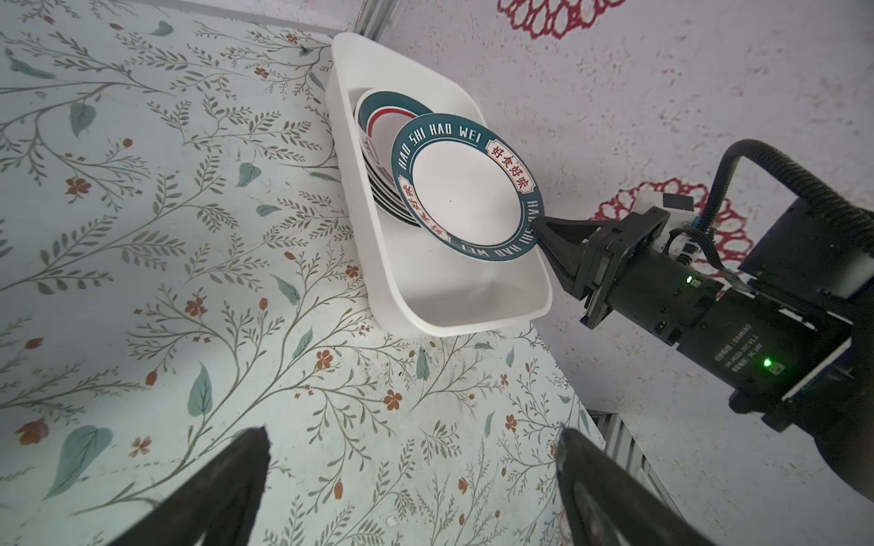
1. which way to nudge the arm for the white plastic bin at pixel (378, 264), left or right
left
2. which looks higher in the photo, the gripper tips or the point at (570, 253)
the point at (570, 253)
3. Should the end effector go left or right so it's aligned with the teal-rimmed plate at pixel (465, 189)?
right
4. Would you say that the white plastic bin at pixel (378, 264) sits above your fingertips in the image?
yes
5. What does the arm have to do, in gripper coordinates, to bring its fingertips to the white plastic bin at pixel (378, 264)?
left: 1.3 inches, down: 1.2 inches and forward: 7.2 inches
